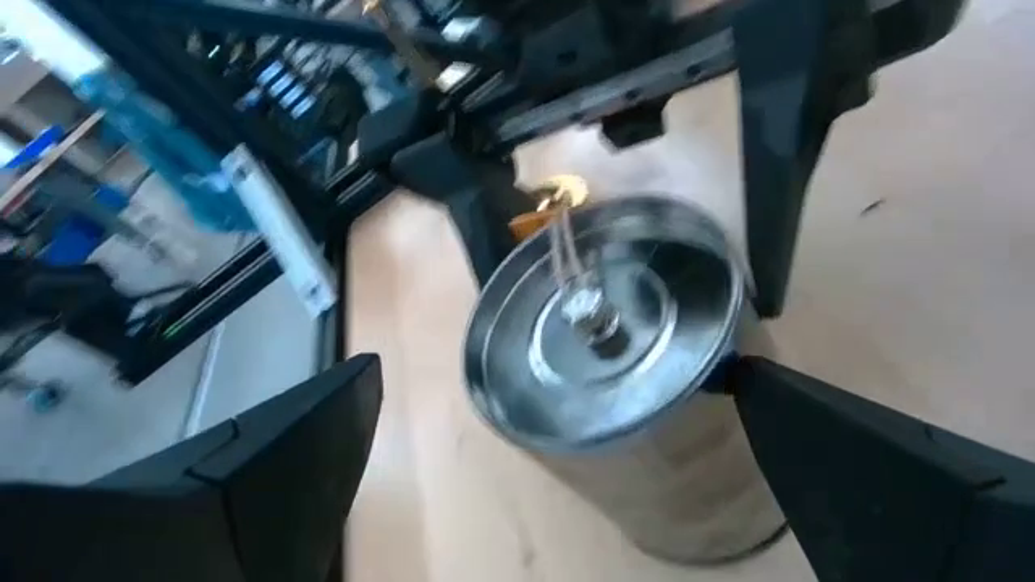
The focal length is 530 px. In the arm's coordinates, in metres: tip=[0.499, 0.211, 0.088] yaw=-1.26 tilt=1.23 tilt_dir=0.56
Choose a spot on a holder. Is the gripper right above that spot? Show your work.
Holder: at (607, 364)
Going straight down, the gripper lands at: (589, 400)
Offset right in the picture: about 0.006 m
Offset up in the picture: about 0.008 m
Picture right, in the arm's axes = (cos(yaw), sin(yaw)) = (cos(-1.26), sin(-1.26)) = (0.306, -0.952)
Picture up, in the arm's axes = (-sin(yaw), cos(yaw)) = (0.952, 0.306)
Move = offset right * picture right + offset up * picture up = 0.006 * (0.306, -0.952) + 0.008 * (0.952, 0.306) = (0.009, -0.003) m
Goal = tip + move = (0.499, 0.211) + (0.009, -0.003) = (0.508, 0.208) m
Length of the move = sqrt(0.009^2 + (-0.003)^2) = 0.009 m
Lined up (within 0.02 m)? 0.009 < 0.02, so yes
